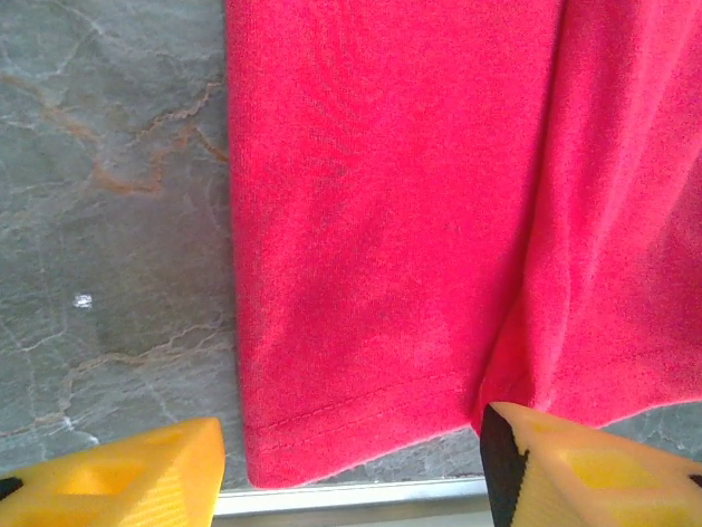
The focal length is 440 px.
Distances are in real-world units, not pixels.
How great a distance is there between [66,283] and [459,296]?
102 mm

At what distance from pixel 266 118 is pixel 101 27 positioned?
0.04 m

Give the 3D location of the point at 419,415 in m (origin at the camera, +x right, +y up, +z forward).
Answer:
(0.021, -0.047, 0.136)

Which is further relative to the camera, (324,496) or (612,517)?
(324,496)

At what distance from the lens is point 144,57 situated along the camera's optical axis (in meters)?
0.09

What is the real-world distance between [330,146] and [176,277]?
49 mm

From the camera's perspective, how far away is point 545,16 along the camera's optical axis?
11.2cm

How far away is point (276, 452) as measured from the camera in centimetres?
12.2

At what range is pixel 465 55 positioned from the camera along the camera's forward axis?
4.28 inches

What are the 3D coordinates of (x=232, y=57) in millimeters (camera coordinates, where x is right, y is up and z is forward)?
(-25, 44, 93)

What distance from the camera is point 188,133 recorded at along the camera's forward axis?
3.82 inches

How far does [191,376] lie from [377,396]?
0.05 metres

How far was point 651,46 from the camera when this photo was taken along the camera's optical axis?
11.9 cm

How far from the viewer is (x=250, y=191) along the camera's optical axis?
0.10 m

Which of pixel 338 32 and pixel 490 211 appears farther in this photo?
pixel 490 211

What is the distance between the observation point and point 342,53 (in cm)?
10.0

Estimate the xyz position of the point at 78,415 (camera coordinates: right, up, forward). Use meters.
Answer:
(-0.069, -0.038, 0.108)

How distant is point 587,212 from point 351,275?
7.0cm

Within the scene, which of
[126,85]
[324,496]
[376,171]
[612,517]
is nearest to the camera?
[612,517]

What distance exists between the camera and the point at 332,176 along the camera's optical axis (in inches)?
4.25

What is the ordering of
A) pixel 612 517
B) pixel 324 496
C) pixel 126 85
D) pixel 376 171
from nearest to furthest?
pixel 612 517, pixel 126 85, pixel 376 171, pixel 324 496

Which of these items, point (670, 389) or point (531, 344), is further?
point (670, 389)

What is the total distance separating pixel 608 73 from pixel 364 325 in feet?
0.31
